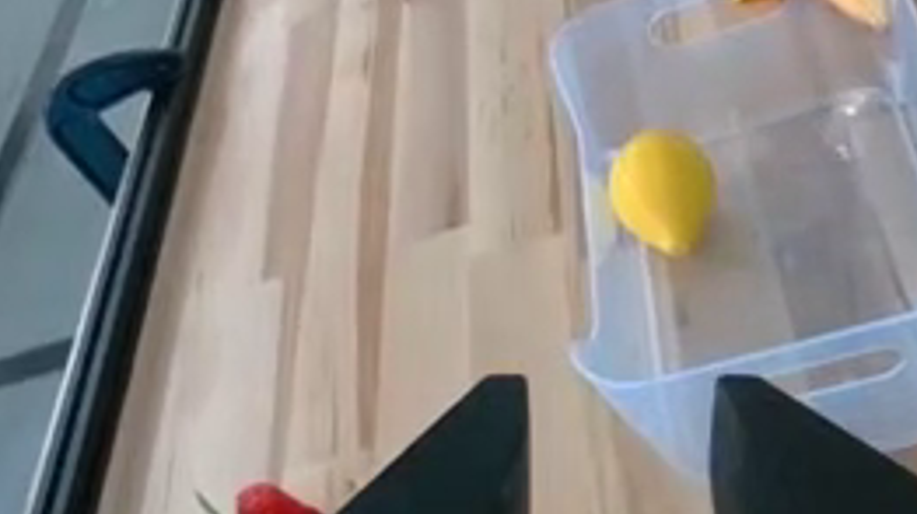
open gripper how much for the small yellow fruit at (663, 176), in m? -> 0.047
